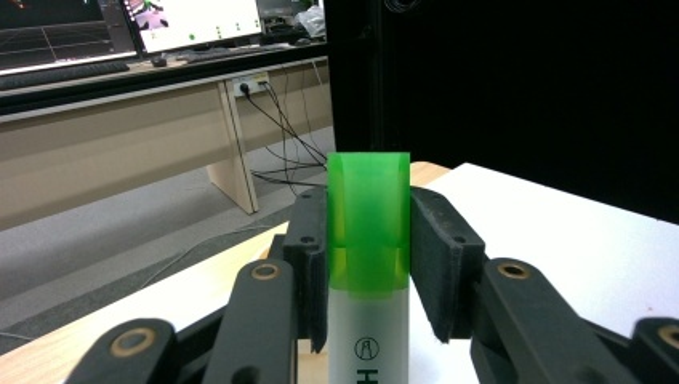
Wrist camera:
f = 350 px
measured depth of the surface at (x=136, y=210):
78.0 inches
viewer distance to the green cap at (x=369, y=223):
3.6 inches
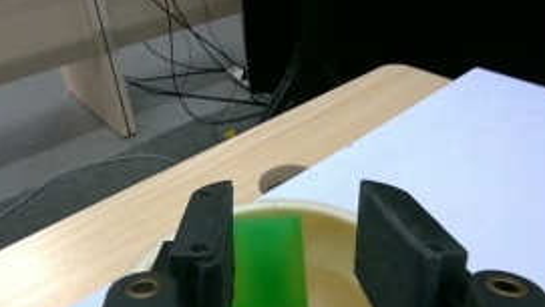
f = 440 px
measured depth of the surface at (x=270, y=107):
57.9 inches
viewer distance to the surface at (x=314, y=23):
50.8 inches
